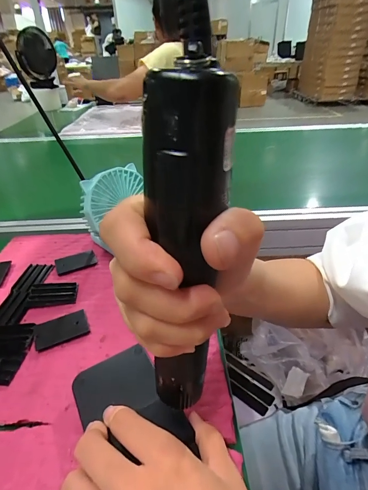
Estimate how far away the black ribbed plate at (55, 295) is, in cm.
37.1
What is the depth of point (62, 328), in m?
0.33
